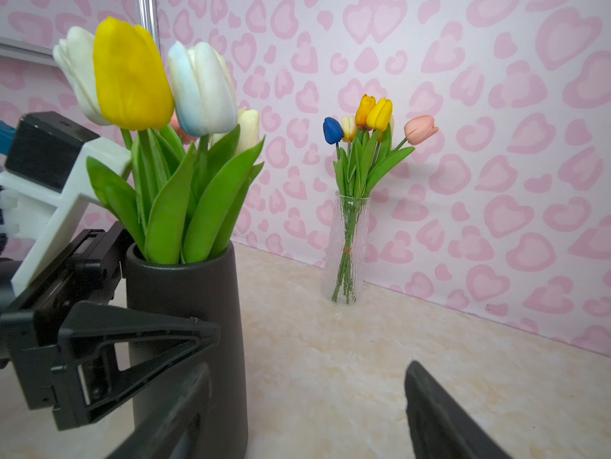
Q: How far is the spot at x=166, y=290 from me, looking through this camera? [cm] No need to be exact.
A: Its depth is about 17 cm.
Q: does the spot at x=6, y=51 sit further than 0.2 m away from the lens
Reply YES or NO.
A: YES
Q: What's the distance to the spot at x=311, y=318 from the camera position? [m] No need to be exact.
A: I'd say 0.46 m.
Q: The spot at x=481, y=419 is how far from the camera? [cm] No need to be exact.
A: The camera is 31 cm from the spot at x=481, y=419.
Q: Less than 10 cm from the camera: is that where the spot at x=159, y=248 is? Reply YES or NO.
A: NO
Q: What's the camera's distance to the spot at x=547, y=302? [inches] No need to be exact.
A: Looks like 19 in.
